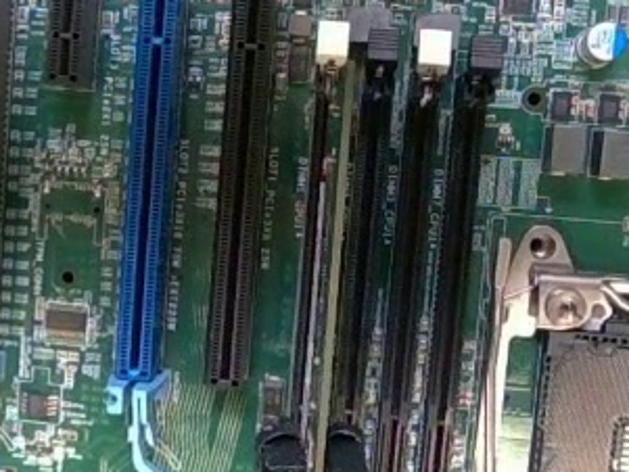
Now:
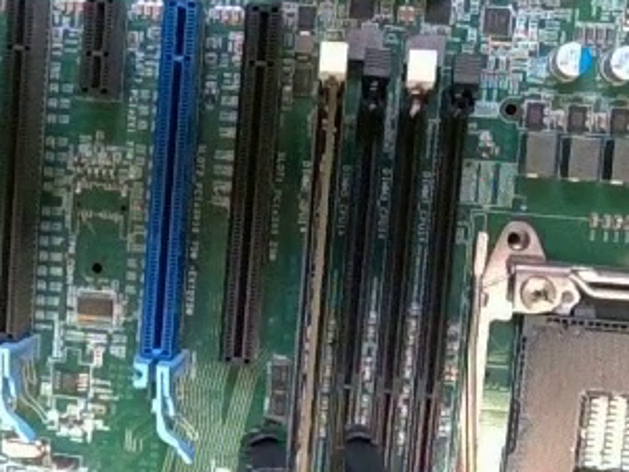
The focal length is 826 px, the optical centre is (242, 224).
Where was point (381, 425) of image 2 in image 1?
[387, 455]
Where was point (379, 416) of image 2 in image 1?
[385, 445]
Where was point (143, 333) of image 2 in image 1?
[119, 350]
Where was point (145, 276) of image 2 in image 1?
[121, 287]
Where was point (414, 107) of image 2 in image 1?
[425, 96]
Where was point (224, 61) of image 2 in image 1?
[210, 45]
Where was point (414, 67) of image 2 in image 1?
[426, 50]
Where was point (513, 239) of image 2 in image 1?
[536, 245]
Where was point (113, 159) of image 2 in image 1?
[86, 155]
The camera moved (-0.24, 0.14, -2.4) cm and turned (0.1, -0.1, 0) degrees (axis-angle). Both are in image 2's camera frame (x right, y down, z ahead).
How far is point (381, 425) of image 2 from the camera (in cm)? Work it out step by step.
Match in image 1: (387, 455)
Lens distortion: small
With the camera's turn undone = (387, 455) rotated by (-0.1, 0.1, 0) degrees = (389, 457)
Shift in y = 457 − 425 = 32 px
Pixels from centre = 457 − 224 = 233 px
Depth = (focal length × move down − pixels from centre × move ahead) / shift = (826 × 0.14 − 233 × (-2.4)) / 32 = (115.64 − (-559.2)) / 32 = 674.84 / 32 = 21.1 cm
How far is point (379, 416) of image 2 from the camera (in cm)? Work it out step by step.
Match in image 1: (385, 445)
Lens distortion: small
With the camera's turn undone = (385, 445) rotated by (-0.1, 0.1, 0) degrees = (387, 447)
Shift in y = 447 − 416 = 31 px
Pixels from centre = 447 − 224 = 223 px
Depth = (focal length × move down − pixels from centre × move ahead) / shift = (826 × 0.14 − 223 × (-2.4)) / 31 = (115.64 − (-535.2)) / 31 = 650.84 / 31 = 21.0 cm
